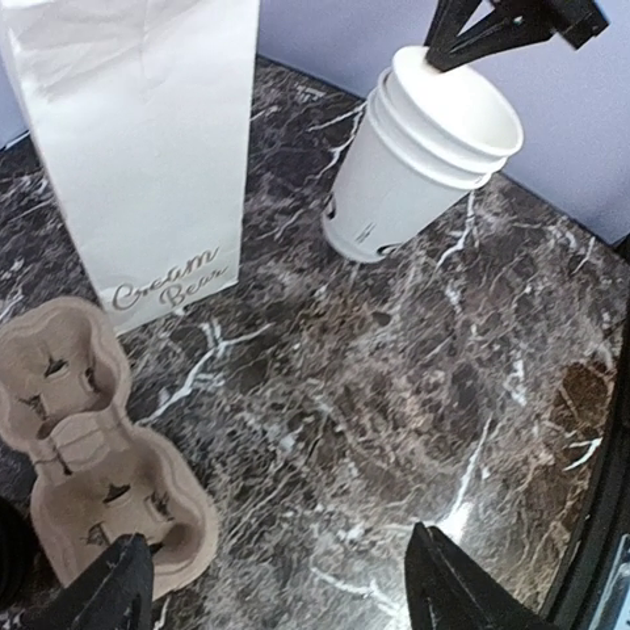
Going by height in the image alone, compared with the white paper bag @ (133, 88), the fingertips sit lower.
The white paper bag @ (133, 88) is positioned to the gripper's left.
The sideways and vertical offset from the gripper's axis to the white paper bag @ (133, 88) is 66 mm left and 109 mm up.
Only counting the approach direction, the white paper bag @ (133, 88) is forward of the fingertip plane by 147 mm.
